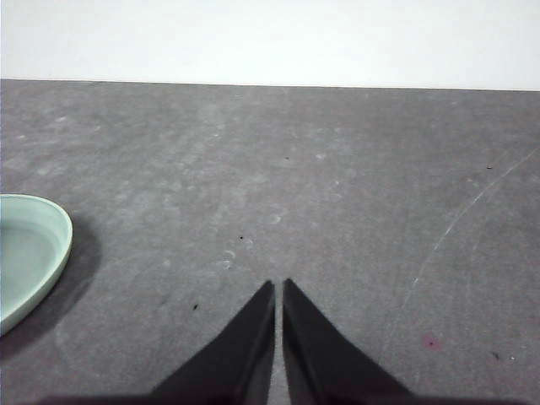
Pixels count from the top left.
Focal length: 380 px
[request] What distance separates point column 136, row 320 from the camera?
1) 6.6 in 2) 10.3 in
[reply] 2)
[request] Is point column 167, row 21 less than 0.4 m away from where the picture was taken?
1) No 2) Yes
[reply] 1)
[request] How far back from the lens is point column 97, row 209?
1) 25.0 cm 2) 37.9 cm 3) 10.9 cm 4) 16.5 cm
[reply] 2)
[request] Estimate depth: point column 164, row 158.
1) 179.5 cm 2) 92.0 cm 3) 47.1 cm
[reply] 3)
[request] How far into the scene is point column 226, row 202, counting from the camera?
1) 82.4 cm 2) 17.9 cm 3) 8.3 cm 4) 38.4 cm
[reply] 4)
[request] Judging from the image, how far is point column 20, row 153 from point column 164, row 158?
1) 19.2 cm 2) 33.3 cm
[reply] 1)
